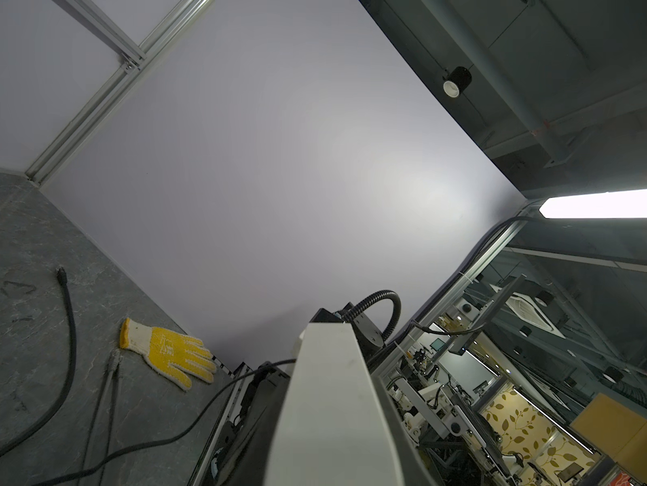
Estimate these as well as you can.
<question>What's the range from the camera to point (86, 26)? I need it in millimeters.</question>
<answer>574 millimeters</answer>
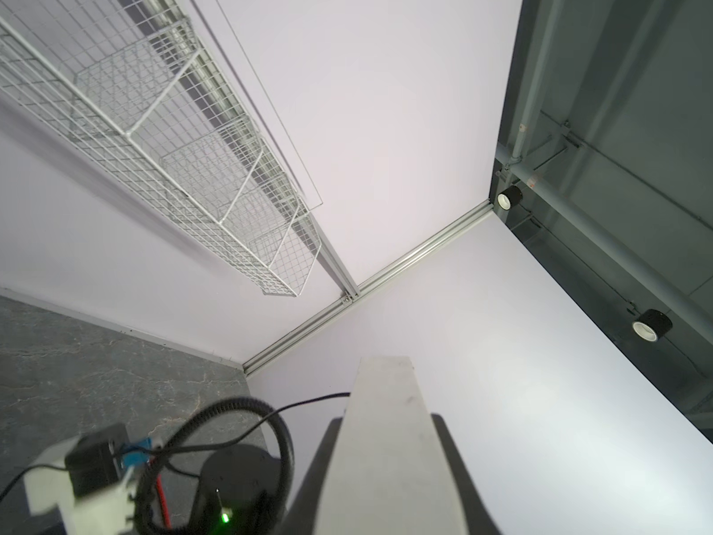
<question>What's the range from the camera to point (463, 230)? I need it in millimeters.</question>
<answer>1007 millimeters</answer>
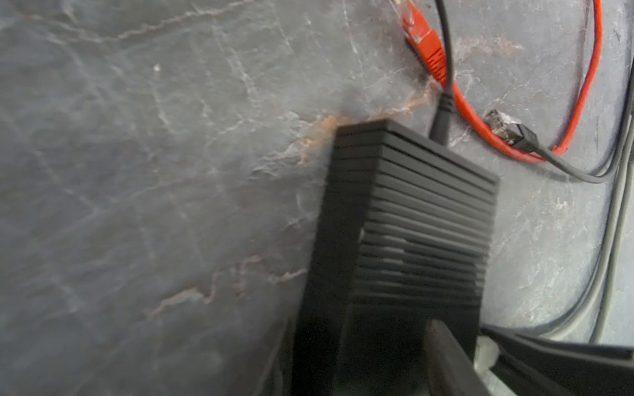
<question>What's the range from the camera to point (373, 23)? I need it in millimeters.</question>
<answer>117 millimeters</answer>
